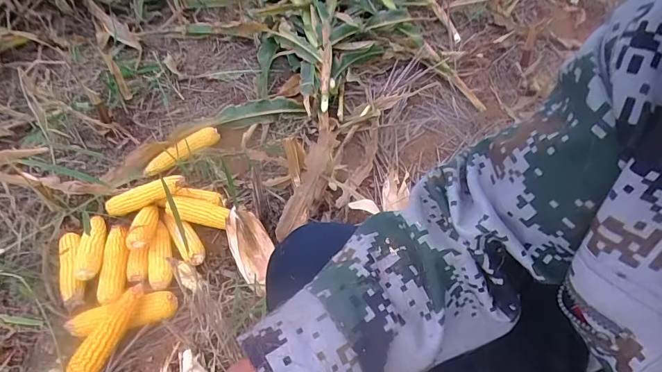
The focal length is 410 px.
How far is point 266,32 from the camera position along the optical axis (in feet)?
5.18

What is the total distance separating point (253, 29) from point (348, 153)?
850mm

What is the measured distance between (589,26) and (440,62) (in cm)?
69.5

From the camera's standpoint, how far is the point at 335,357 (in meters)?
0.28

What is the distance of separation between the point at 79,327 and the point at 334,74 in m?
0.95

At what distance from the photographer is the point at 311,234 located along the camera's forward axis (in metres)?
0.44

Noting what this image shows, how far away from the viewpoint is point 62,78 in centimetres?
163.9

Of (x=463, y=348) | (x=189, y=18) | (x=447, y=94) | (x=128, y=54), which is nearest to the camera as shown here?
(x=463, y=348)

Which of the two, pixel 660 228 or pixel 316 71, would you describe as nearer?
pixel 660 228

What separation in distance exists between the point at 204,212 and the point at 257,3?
1309 millimetres

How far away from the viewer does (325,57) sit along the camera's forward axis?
1.34 m

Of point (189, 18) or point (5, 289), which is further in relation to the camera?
point (189, 18)

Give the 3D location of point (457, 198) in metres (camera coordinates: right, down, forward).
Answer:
(0.100, 0.010, 0.322)

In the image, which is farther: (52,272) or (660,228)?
(52,272)

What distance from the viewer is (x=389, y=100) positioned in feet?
4.06

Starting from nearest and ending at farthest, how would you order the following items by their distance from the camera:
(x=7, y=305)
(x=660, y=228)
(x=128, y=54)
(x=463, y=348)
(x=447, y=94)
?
(x=660, y=228), (x=463, y=348), (x=7, y=305), (x=447, y=94), (x=128, y=54)

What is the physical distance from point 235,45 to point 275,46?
31.8 centimetres

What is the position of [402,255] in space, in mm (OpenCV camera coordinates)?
(57, 56, 328)

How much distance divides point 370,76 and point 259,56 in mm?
410

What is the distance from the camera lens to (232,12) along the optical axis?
1.88 metres

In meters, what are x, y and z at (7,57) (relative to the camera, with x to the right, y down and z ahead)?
(-1.373, -0.544, 1.730)

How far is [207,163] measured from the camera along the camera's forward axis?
1152 mm

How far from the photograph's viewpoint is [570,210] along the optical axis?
0.27 m
